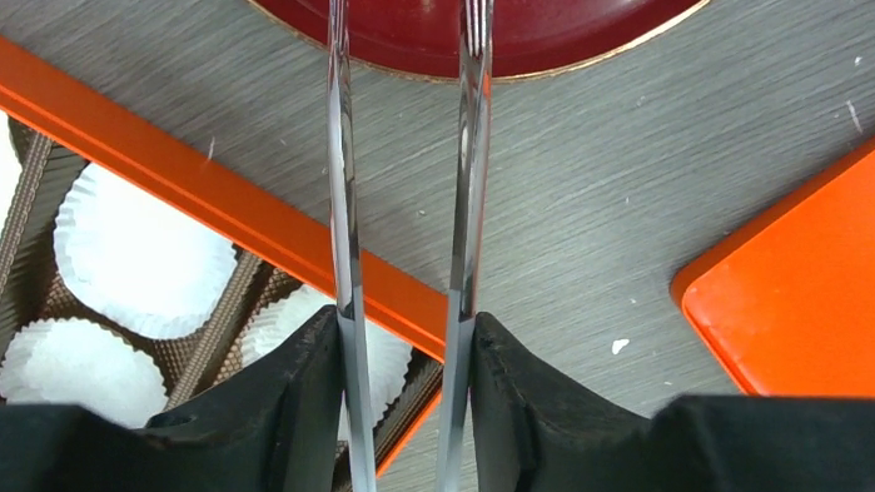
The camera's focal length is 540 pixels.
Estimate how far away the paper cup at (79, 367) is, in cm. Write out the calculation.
Actual size ~ 8.8 cm
Opposite edges: (6, 352), (163, 385)
Apparent size = sqrt((163 - 6)**2 + (385 - 352)**2) = 160 px
Distance from the camera = focal length * actual size / apparent size = 540 * 8.8 / 160 = 29.7 cm
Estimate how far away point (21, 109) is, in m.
0.221
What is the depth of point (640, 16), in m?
0.228
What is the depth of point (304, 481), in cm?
9.1
